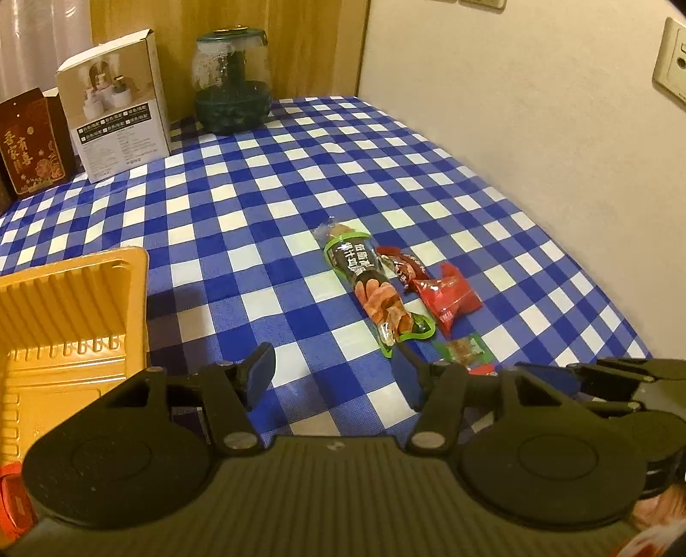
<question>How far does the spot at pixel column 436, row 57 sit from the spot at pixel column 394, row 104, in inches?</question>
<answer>Approx. 5.5in.</answer>
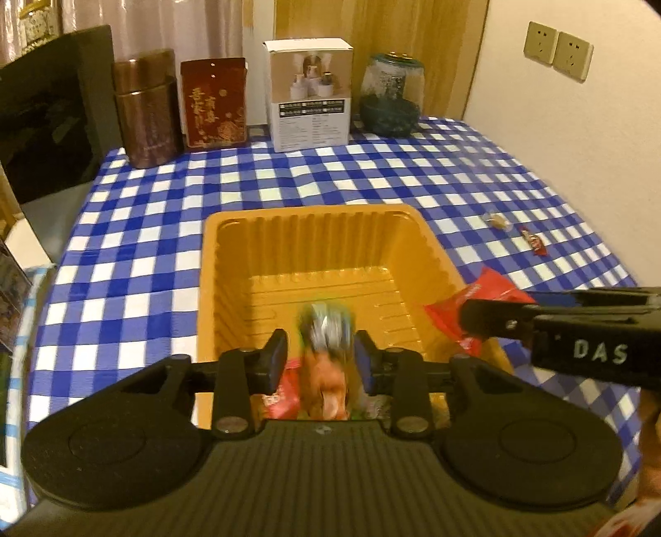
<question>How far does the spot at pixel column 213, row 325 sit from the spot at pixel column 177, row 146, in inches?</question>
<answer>Approx. 15.8in.</answer>
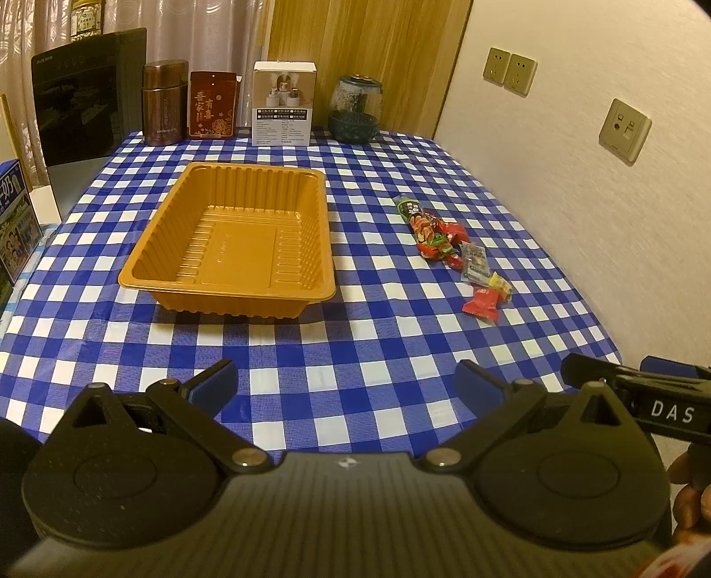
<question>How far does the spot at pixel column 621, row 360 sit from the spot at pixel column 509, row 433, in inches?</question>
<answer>Approx. 20.3in.</answer>
